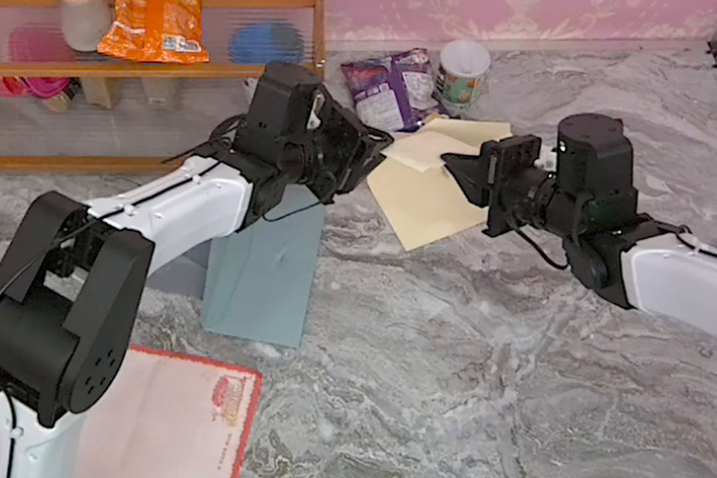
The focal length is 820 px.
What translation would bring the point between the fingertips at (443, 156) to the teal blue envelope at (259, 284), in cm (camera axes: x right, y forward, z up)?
-20.9, 5.7, -15.5
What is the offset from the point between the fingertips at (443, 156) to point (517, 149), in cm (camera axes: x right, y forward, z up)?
5.9, -8.8, 1.1
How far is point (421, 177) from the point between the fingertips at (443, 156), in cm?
14.9
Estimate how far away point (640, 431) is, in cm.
87.0
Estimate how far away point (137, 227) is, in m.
0.579
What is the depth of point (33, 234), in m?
0.563
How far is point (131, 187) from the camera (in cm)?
107.1
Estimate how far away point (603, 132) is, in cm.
73.8
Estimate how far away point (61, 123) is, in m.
1.137
